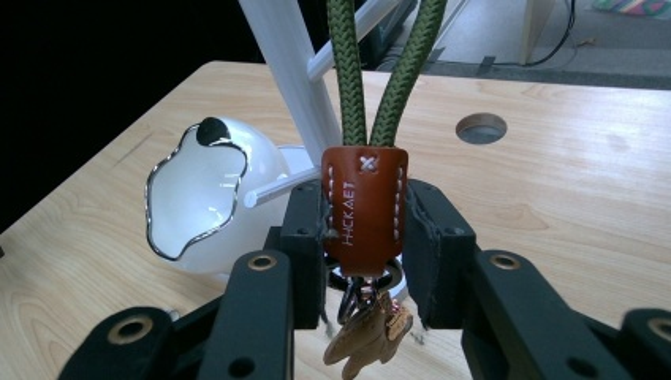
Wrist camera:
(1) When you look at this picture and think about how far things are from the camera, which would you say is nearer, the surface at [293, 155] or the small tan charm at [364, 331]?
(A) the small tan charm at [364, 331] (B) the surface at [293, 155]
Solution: A
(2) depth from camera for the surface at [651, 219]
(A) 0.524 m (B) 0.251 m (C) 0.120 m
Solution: B
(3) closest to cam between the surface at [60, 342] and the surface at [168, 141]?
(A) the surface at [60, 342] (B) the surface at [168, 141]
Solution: A
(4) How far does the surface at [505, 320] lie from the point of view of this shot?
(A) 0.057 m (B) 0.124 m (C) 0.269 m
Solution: A
